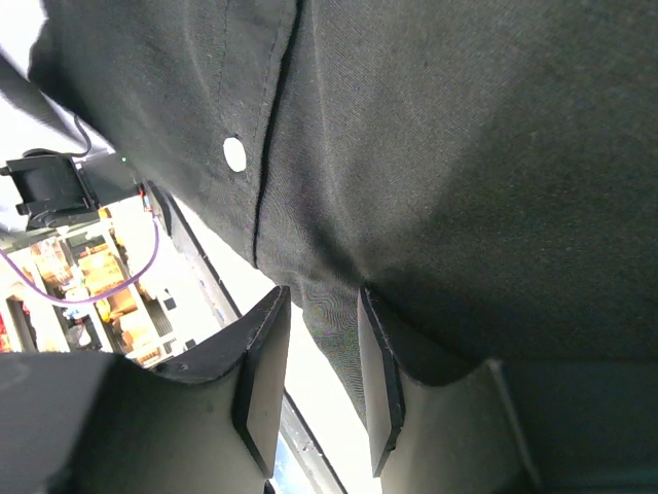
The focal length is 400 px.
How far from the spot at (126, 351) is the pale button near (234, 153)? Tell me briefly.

Just about 406.9 cm.

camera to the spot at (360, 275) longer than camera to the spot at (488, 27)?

yep

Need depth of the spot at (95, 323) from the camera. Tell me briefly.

Depth: 370.2 cm.

